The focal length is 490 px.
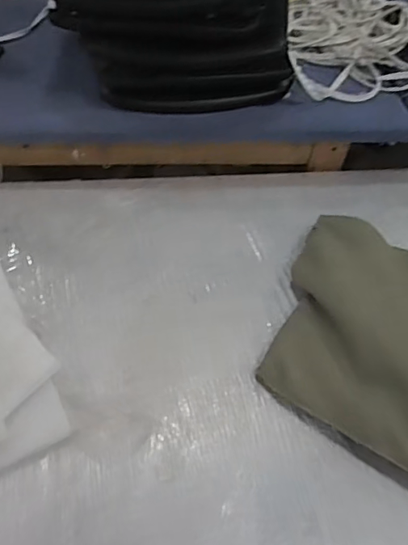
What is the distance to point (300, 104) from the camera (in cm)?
118.4

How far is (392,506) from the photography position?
723mm

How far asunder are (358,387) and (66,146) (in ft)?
2.65

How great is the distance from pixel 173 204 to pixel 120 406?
503 mm

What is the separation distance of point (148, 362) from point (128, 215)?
1.242 feet

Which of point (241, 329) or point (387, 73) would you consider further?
point (387, 73)

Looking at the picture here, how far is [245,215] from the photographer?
109.7cm

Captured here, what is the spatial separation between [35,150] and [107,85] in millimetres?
223

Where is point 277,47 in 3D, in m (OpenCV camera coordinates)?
(0.150, -0.478, 1.082)

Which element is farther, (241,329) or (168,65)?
(168,65)

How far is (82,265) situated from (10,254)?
0.485ft

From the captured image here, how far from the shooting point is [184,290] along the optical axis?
3.108 ft

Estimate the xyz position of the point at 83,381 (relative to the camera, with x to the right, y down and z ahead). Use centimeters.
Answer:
(-20.4, 18.3, 79.8)

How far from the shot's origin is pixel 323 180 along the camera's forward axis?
1269 millimetres

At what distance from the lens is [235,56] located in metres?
1.06

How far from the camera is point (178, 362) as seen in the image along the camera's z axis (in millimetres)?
844

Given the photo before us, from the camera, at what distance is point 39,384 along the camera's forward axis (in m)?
0.76

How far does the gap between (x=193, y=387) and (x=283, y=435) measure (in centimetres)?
16.0

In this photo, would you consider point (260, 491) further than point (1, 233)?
No

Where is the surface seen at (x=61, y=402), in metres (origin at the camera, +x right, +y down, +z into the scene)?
(-0.230, 0.209, 0.758)

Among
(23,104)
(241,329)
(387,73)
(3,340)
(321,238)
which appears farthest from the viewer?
(387,73)

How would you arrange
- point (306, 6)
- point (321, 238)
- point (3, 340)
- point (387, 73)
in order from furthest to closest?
point (306, 6) > point (387, 73) > point (321, 238) > point (3, 340)

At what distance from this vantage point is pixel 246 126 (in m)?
1.16
